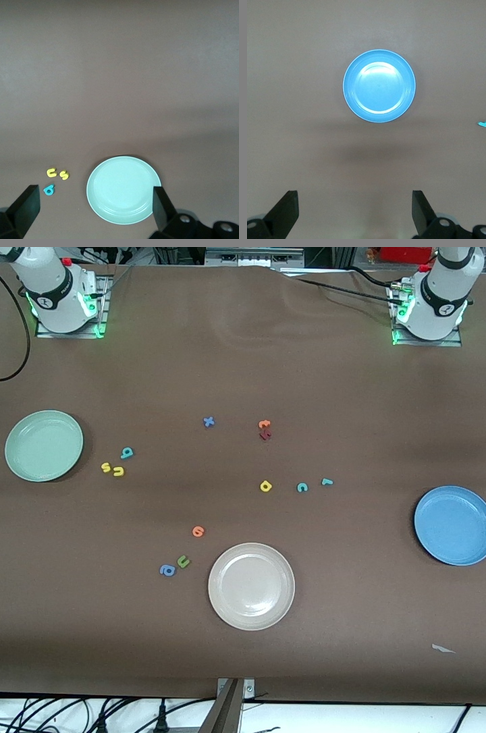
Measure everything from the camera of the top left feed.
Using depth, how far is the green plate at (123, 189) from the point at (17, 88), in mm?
389 mm
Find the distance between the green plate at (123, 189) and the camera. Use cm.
52.9 cm
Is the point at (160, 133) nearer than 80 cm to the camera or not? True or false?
true
